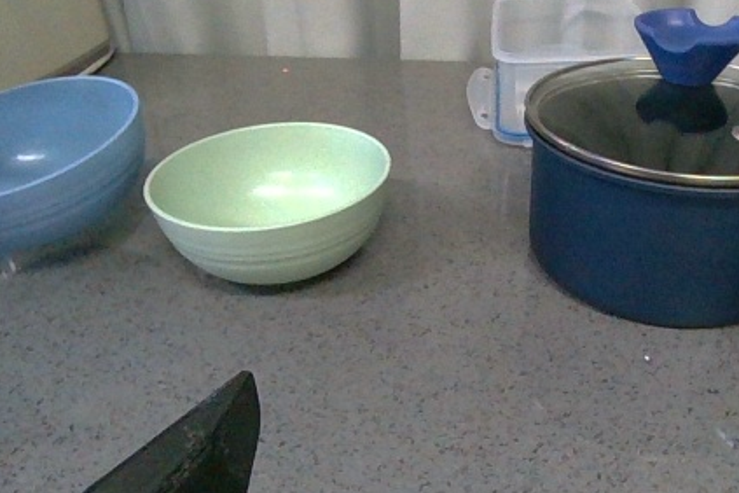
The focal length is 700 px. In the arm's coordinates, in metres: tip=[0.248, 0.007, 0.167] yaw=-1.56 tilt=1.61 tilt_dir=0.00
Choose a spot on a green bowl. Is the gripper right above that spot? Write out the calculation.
Green bowl: pixel (266, 205)
Where the gripper would land: below the picture
Gap right in the picture ≈ -0.143 m
Gap up in the picture ≈ 0.326 m
Picture right, in the arm's axes = (cos(yaw), sin(yaw)) = (cos(-1.56), sin(-1.56)) = (0.011, -1.000)
Picture up, in the arm's axes = (-sin(yaw), cos(yaw)) = (1.000, 0.011)
Move = gap right × picture right + gap up × picture up = -0.143 × (0.011, -1.000) + 0.326 × (1.000, 0.011) = (0.324, 0.147) m
Goal = tip + move = (0.248, 0.007) + (0.324, 0.147) = (0.572, 0.154) m
Distance to move = √(0.324² + 0.147²) = 0.356 m
Lined up (within 0.02 m)? 0.356 ≥ 0.02, so no
